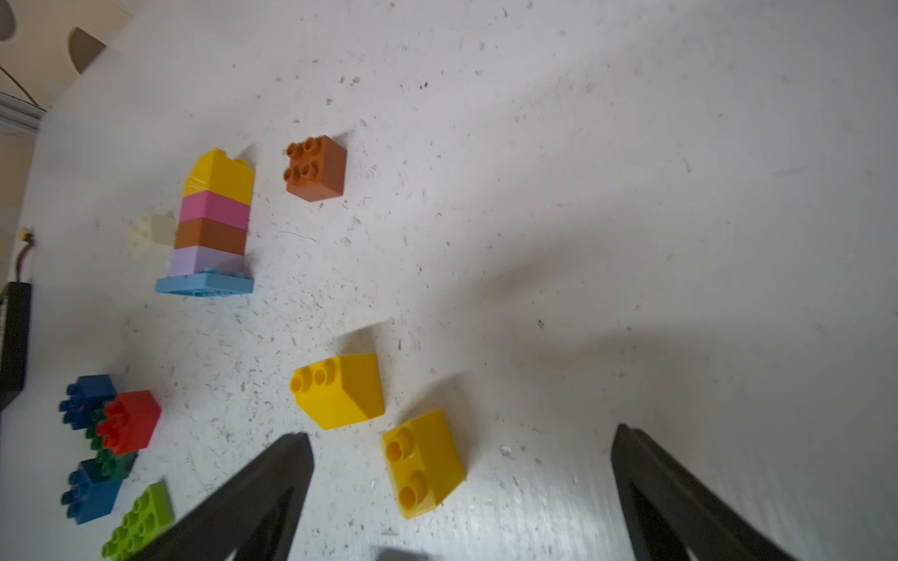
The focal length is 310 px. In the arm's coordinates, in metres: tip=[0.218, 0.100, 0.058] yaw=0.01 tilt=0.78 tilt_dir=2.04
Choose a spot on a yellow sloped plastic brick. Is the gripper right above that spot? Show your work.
Yellow sloped plastic brick: pixel (423, 466)
Spot straight below the gripper: (507, 417)
Gap right in the picture ~ -0.027 m
Gap up in the picture ~ -0.015 m
Picture right, in the arm's axes = (cos(yaw), sin(yaw)) = (cos(0.01), sin(0.01)) = (1.000, 0.010)
Picture up, in the arm's axes = (-sin(yaw), cos(yaw)) = (-0.010, 1.000)
Move = gap right * picture right + gap up * picture up = -0.027 * (1.000, 0.010) + (-0.015) * (-0.010, 1.000) = (-0.027, -0.015) m
Goal = tip + move = (0.218, 0.100) + (-0.027, -0.015) = (0.191, 0.085) m
Distance to move = sqrt((-0.027)**2 + (-0.015)**2) = 0.031 m
Lined up (within 0.02 m)? 0.031 >= 0.02, so no
